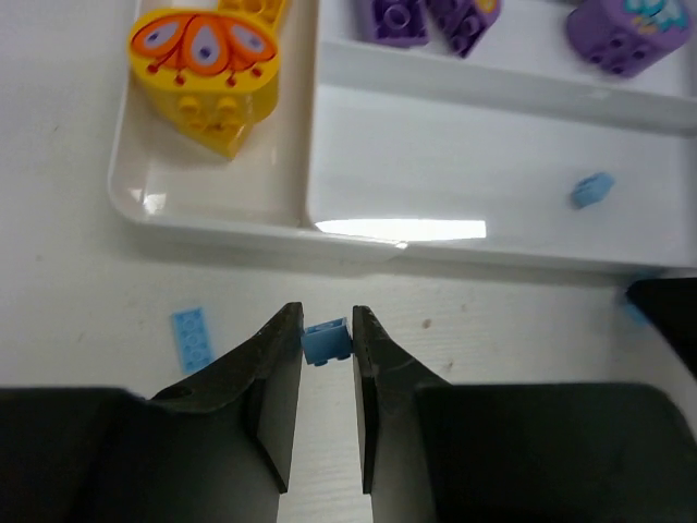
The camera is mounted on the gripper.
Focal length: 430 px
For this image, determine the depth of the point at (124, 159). Approximately 19.2 centimetres.
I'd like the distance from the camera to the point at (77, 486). Roughly 3.3 centimetres from the viewpoint.
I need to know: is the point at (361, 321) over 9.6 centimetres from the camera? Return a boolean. true
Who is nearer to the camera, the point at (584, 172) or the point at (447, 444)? The closer one is the point at (447, 444).
